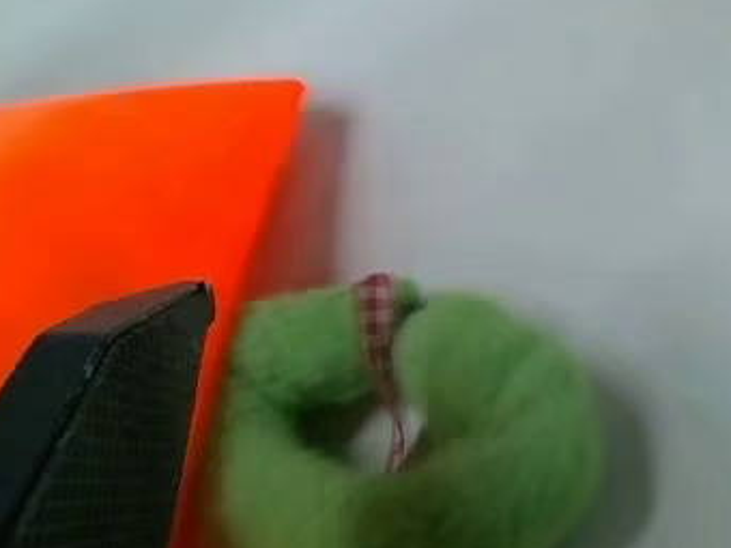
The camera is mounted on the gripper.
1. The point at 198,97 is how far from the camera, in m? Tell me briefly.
The distance from the camera to the point at 198,97 is 0.196 meters.
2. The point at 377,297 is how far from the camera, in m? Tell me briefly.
The distance from the camera to the point at 377,297 is 0.144 meters.
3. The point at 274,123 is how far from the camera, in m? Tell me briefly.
The distance from the camera to the point at 274,123 is 0.190 meters.
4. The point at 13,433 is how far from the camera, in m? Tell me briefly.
The distance from the camera to the point at 13,433 is 0.067 meters.
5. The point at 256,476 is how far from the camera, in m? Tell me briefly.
The distance from the camera to the point at 256,476 is 0.125 meters.
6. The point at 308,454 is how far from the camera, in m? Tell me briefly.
The distance from the camera to the point at 308,454 is 0.128 meters.
